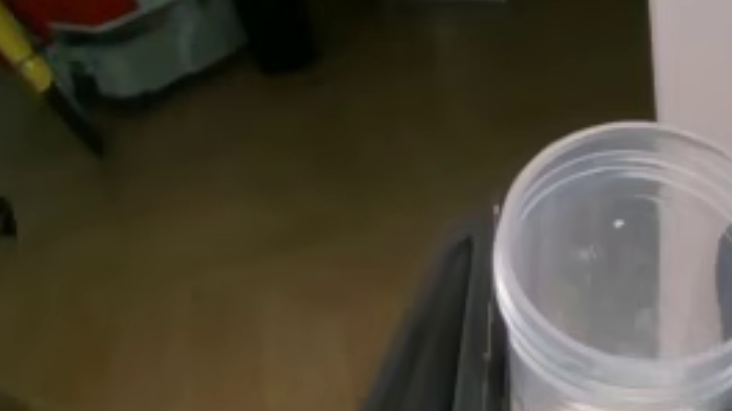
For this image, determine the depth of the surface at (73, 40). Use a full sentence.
From the lens, the surface at (73, 40) is about 314.8 cm away.

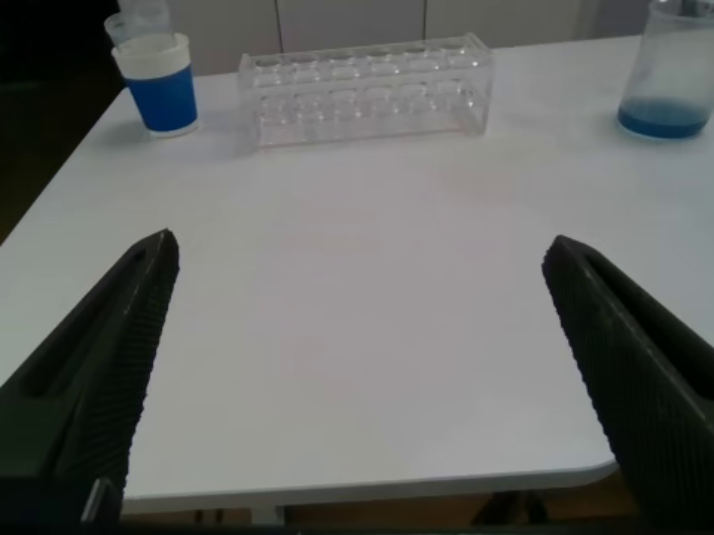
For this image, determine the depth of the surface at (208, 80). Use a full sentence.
From the lens, the surface at (208, 80) is about 63.0 cm away.

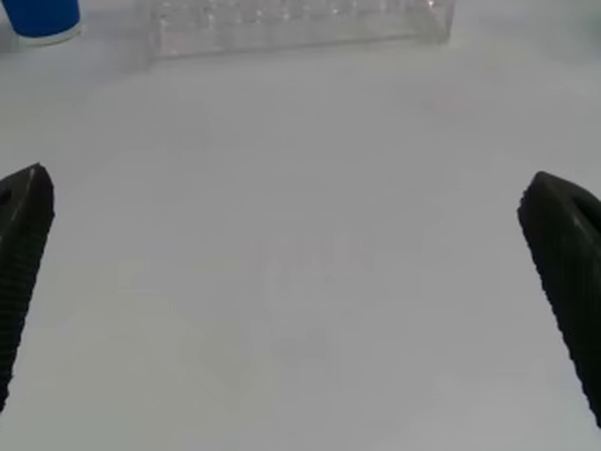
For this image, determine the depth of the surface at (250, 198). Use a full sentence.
From the lens, the surface at (250, 198) is about 35.1 cm away.

